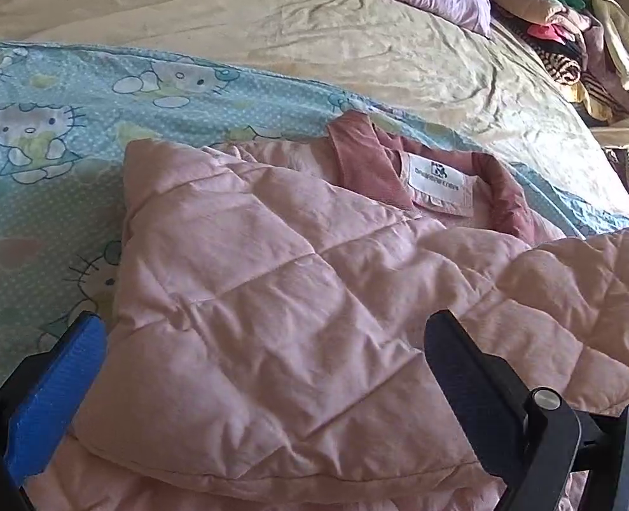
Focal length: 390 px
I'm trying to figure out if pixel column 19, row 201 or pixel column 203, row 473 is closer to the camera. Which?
pixel column 203, row 473
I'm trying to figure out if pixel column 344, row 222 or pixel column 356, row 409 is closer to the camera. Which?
pixel column 356, row 409
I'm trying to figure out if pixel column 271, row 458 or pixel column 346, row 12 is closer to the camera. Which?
pixel column 271, row 458
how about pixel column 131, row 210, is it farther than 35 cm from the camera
no
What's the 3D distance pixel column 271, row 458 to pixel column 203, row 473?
2.8 cm
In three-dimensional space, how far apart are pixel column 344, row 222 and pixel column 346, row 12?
66.7 cm
